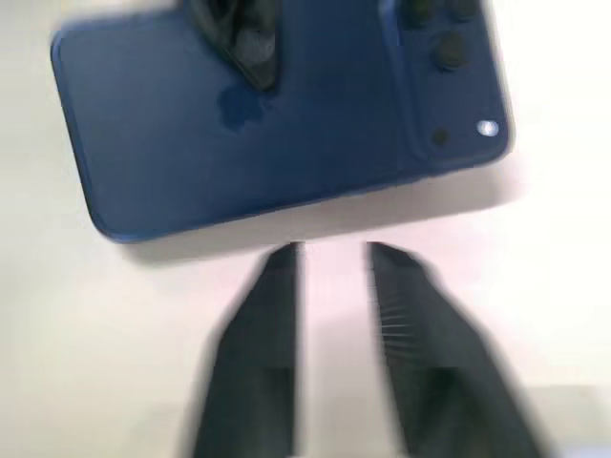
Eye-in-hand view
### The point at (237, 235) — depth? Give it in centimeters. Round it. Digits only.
14

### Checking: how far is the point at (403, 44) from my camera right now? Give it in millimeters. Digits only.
129

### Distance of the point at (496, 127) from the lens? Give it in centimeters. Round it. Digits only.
13

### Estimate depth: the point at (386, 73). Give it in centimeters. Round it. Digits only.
13

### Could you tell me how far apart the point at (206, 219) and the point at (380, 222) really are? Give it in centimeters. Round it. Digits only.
7

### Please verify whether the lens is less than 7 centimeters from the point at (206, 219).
nope

